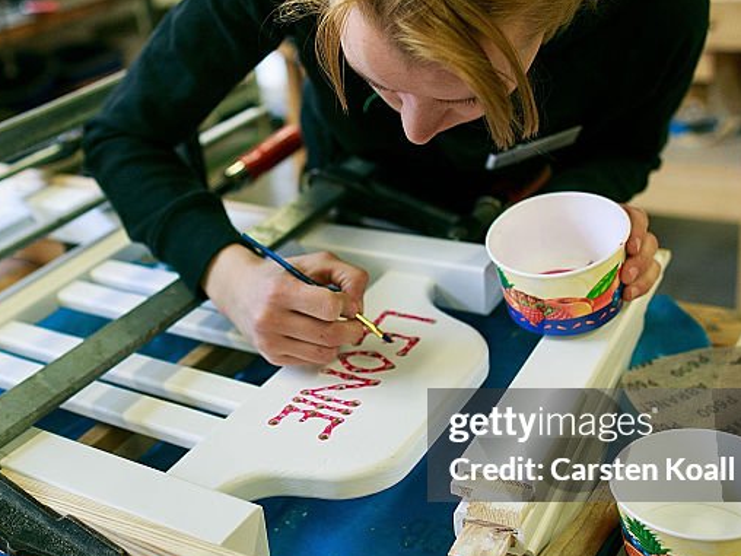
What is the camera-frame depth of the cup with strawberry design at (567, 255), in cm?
90.5
